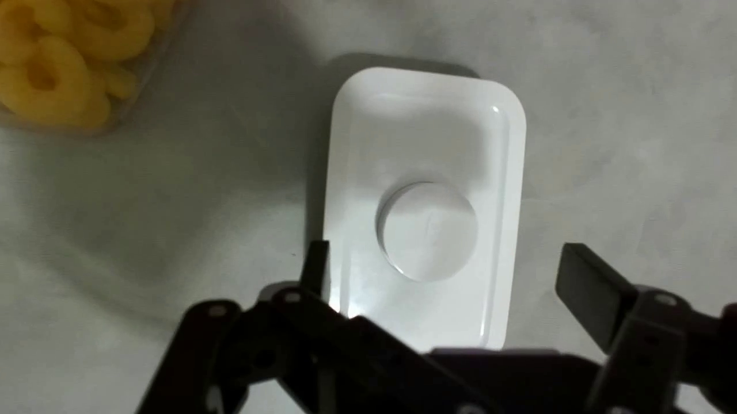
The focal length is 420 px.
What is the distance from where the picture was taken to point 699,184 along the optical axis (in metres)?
0.296

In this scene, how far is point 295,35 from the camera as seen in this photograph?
0.744ft

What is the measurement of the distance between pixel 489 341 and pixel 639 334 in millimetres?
151

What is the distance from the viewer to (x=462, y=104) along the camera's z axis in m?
0.225

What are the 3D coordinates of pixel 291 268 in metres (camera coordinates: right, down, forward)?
(-0.044, 0.034, 0.239)

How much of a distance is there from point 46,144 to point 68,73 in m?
0.062

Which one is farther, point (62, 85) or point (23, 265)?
point (23, 265)

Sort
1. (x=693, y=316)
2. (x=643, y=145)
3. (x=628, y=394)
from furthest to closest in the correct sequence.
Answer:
(x=643, y=145), (x=693, y=316), (x=628, y=394)

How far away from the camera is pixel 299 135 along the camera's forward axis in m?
0.233

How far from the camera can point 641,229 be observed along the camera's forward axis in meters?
0.289

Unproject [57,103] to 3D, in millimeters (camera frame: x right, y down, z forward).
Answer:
(-121, -41, 164)

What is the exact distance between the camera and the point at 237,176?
22.8 centimetres

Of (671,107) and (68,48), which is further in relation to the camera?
(671,107)

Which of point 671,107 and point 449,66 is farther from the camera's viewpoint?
point 671,107

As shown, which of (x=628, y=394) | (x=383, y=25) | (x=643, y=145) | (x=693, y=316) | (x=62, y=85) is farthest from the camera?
(x=643, y=145)

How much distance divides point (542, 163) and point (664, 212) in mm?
102

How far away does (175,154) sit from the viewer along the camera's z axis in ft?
0.722

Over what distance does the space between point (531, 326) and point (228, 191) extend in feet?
0.679

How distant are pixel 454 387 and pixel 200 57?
20.8 centimetres

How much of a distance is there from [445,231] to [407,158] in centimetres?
4.4

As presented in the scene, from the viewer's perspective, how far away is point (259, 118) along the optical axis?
227mm

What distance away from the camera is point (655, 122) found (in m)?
0.282

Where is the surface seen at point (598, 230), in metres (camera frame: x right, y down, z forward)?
(0.152, 0.015, 0.281)
